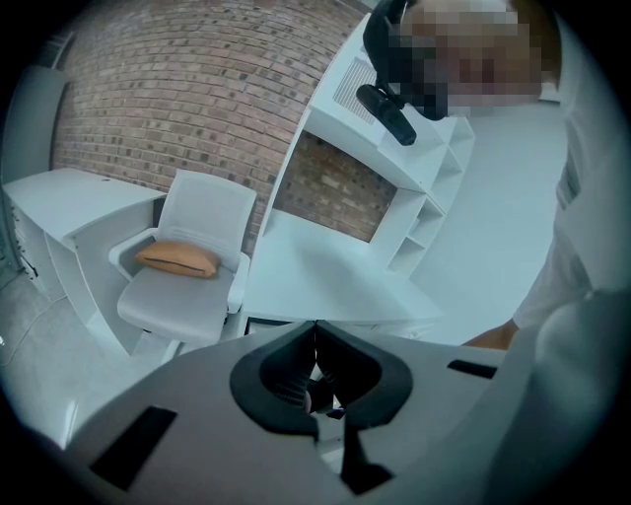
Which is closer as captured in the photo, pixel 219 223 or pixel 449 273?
pixel 219 223

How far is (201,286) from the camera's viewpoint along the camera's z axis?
0.574m

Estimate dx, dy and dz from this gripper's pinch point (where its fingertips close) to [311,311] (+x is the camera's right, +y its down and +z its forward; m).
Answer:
(-0.014, 0.088, 0.221)

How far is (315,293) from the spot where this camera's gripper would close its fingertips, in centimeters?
29.2

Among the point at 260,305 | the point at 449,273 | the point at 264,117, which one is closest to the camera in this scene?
the point at 260,305

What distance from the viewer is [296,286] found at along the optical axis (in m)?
0.388

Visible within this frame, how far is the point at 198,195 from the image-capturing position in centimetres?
60.1

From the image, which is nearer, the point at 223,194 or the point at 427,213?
the point at 223,194

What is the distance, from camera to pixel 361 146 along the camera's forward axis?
0.539 meters

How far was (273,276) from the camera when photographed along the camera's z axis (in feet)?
1.258

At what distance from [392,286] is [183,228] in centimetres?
107.0

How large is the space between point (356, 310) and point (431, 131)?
3.048 feet

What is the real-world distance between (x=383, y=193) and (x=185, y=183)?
115.9cm

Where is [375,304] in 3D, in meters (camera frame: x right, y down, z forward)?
(0.206, 0.182, 0.463)

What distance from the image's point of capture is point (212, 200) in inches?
24.82

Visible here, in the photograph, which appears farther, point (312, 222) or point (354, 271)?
point (312, 222)

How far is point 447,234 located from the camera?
2.706ft

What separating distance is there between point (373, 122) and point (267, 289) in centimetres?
65.7

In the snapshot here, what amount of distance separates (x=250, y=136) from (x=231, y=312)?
81.9 cm

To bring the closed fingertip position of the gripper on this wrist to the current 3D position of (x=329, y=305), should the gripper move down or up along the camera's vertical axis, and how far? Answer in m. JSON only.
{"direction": "down", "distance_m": 0.090}

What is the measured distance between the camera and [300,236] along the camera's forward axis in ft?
2.484

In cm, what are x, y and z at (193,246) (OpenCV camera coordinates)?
(-57.5, -1.9, 60.6)

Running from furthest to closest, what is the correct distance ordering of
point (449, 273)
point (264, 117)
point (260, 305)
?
point (449, 273) → point (264, 117) → point (260, 305)

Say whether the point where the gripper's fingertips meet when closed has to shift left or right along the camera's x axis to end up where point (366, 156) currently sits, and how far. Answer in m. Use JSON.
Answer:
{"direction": "right", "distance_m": 0.242}

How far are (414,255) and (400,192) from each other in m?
0.430

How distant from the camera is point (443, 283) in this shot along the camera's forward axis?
0.826m

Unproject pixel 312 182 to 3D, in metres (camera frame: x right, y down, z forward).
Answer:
(-0.008, -0.373, 0.786)
